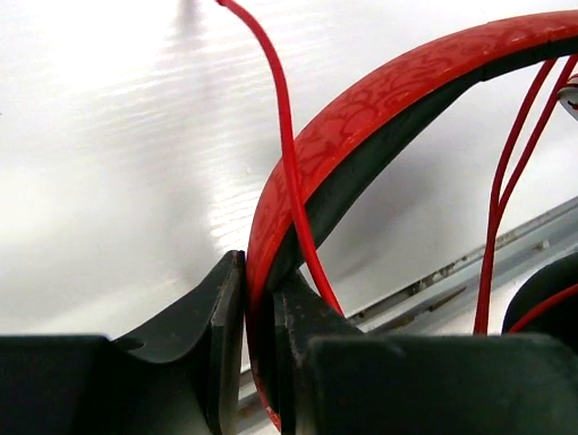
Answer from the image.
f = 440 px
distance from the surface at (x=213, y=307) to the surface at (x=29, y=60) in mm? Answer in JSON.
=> {"answer_mm": 110}
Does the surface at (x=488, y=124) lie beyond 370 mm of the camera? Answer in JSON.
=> {"answer": false}
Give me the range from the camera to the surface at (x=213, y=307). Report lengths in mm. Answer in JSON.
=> {"answer_mm": 94}
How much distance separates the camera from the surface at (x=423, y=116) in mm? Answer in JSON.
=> {"answer_mm": 103}
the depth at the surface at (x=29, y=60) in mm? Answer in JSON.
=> {"answer_mm": 142}
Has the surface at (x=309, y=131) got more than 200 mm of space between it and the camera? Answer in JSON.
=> {"answer": false}
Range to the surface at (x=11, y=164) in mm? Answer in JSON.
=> {"answer_mm": 146}
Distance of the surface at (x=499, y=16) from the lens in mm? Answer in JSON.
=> {"answer_mm": 221}
